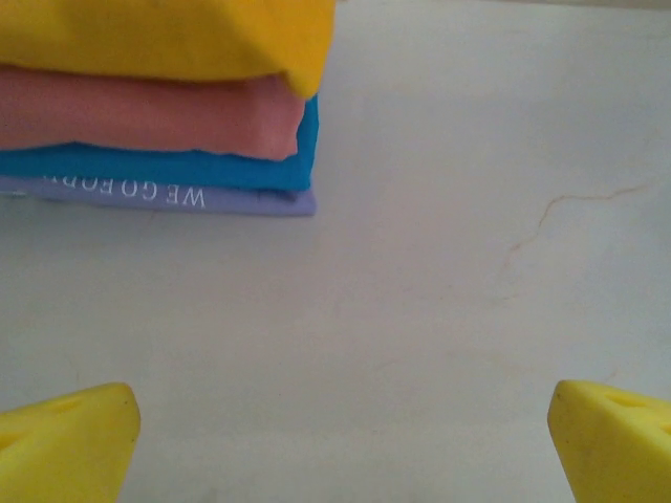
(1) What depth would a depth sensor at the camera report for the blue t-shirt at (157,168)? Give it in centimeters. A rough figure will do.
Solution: 18
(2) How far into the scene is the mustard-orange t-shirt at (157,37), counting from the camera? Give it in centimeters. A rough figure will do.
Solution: 14
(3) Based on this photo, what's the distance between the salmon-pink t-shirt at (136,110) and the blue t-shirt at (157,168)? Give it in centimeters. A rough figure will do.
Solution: 4
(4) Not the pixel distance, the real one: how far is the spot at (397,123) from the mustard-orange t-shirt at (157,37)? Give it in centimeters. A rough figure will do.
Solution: 17
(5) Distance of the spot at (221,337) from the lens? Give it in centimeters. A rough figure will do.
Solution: 17
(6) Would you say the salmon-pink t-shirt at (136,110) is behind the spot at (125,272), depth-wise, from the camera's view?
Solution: Nope
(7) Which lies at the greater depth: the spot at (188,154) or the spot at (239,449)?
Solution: spot at (188,154)
